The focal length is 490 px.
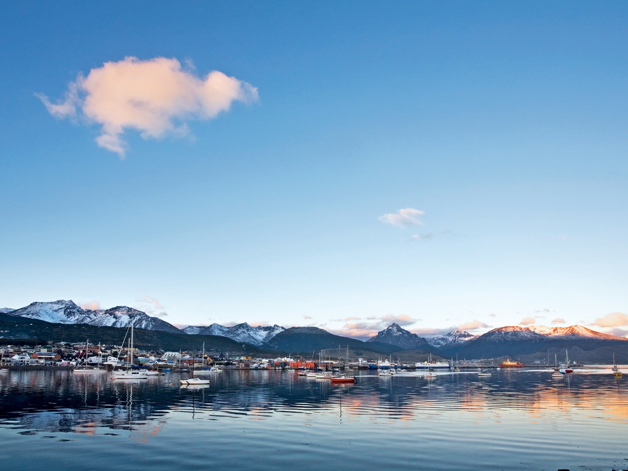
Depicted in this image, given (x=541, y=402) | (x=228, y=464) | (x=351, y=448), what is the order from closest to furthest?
1. (x=228, y=464)
2. (x=351, y=448)
3. (x=541, y=402)

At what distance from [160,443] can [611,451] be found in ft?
101

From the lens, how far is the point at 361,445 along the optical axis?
34.4 meters

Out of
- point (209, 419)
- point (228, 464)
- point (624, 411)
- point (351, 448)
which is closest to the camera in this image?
point (228, 464)

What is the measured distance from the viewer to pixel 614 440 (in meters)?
37.0

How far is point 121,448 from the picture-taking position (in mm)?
32077

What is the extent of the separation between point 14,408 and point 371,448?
140 ft

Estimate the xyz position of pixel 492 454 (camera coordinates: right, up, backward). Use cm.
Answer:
(1152, -1414, -3147)

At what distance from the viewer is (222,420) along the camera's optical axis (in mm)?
47387

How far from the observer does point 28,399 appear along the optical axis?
66.4 m

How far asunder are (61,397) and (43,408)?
55.5 ft

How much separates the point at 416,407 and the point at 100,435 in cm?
3890

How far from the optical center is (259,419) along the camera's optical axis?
158 ft

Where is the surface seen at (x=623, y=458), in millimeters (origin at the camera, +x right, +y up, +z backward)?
(19227, -13843, -30122)

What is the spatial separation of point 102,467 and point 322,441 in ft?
50.2

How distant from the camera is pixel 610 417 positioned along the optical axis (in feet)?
170

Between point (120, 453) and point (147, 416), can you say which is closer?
point (120, 453)

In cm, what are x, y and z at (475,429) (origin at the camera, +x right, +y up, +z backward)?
(1386, -1671, -4188)

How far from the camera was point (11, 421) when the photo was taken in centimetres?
4368

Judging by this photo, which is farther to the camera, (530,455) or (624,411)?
(624,411)

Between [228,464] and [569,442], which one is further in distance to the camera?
[569,442]

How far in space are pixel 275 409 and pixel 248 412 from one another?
511 centimetres

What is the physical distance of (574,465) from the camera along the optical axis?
1108 inches
